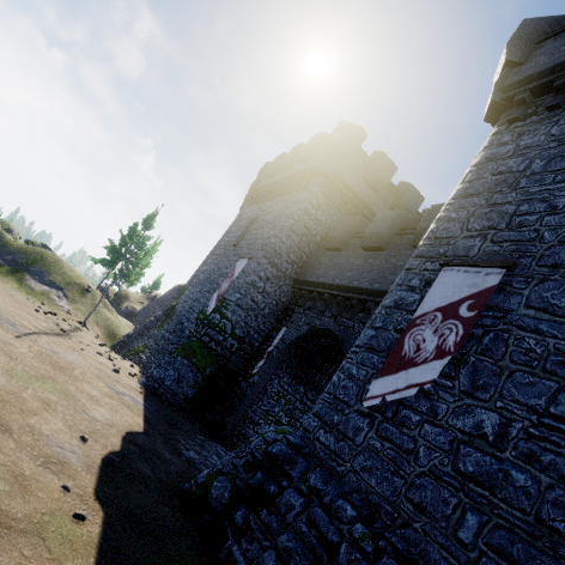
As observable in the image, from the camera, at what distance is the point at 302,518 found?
7313 millimetres

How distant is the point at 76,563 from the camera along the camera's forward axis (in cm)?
494

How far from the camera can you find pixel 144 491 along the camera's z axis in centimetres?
796

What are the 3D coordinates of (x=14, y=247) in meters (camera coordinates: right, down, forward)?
(-19.85, -2.62, 26.53)

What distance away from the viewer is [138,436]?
10.5 meters

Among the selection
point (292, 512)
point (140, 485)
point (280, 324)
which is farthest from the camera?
point (280, 324)

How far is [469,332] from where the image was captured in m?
7.99

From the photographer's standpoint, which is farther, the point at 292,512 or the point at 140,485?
the point at 140,485

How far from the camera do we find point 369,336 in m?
10.0

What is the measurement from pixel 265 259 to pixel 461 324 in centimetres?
1298

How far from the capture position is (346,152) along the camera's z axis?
20.7 meters

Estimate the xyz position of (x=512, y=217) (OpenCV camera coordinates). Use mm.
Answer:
(5112, -1473, 9127)

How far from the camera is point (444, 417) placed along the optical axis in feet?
23.7

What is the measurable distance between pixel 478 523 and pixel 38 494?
654 cm

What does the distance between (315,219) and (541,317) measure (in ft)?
48.8

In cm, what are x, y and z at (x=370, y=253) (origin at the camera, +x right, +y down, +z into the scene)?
(370, -128, 1694)

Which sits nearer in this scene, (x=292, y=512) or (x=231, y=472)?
(x=292, y=512)

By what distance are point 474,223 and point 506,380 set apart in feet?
14.6

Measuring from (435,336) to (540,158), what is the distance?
5.17 meters

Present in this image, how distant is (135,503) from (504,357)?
24.2ft

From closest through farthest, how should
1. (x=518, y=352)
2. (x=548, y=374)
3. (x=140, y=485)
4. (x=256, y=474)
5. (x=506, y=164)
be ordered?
(x=548, y=374), (x=518, y=352), (x=140, y=485), (x=256, y=474), (x=506, y=164)

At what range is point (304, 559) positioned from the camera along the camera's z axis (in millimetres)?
6639

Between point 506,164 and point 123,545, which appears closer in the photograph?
point 123,545
